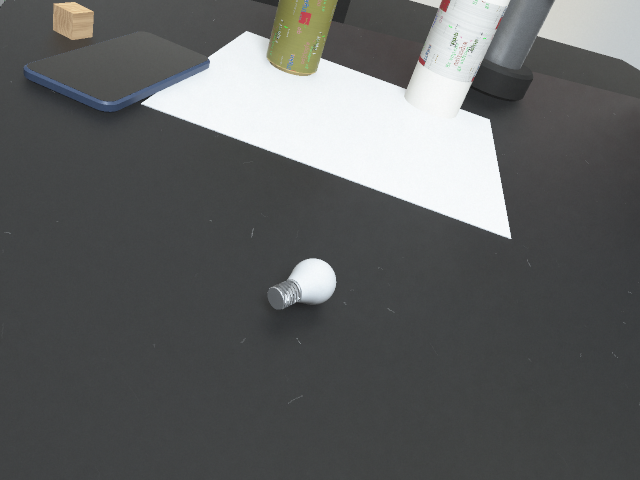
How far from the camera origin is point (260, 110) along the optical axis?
45.3 centimetres

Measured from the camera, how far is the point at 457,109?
57.4 cm

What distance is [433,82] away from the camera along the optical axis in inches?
21.68

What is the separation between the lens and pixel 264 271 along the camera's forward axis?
0.29m

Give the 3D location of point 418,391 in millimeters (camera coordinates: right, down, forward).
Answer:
(45, 70, 255)

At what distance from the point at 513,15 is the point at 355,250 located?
469 mm

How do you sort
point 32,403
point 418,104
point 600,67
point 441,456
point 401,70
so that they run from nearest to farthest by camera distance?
point 32,403 → point 441,456 → point 418,104 → point 401,70 → point 600,67

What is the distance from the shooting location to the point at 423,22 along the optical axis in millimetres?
4319

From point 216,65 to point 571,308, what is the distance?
0.36m

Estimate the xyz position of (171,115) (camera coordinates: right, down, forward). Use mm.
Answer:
(-108, -91, 402)

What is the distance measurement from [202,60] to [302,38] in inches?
3.91

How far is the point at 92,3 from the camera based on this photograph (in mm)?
541

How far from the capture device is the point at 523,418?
261mm

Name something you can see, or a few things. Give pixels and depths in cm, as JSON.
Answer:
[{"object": "phone", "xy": [117, 70], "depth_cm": 41.5}]

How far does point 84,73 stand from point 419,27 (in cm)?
411.3

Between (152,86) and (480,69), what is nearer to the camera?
(152,86)

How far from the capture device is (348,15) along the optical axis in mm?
3770

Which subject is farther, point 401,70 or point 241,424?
point 401,70
